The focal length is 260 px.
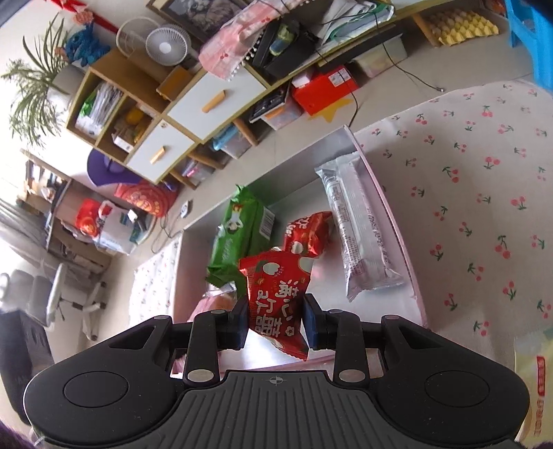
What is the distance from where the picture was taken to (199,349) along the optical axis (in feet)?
0.22

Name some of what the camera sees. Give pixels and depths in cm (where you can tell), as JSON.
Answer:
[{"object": "red snack packet", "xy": [277, 301], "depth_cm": 11.7}, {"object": "white bar", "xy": [359, 228], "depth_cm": 19.0}, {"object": "green bag", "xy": [238, 235], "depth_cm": 24.5}, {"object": "yellow packet", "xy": [534, 380]}]

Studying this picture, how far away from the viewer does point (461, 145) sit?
18.1 centimetres

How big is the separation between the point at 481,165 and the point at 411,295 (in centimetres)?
12.9

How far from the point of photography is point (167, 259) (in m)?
0.44

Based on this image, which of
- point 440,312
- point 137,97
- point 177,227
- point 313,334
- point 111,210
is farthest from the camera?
point 111,210

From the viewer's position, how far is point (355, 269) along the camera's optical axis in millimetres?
178

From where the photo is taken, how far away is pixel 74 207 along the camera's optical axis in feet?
4.90

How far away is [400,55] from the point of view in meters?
0.68

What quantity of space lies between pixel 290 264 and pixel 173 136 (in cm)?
105.4

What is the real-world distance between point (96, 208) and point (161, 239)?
63.8 cm

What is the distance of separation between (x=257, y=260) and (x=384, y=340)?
0.232ft

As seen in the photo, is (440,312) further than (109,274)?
No

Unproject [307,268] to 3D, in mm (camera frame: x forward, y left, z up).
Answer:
(122, -14, -15)

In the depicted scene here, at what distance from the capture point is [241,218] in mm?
251

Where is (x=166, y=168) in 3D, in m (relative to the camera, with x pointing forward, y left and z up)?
(1.119, 0.528, 0.335)

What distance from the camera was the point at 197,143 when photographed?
101.5 cm

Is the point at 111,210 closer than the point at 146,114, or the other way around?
the point at 146,114
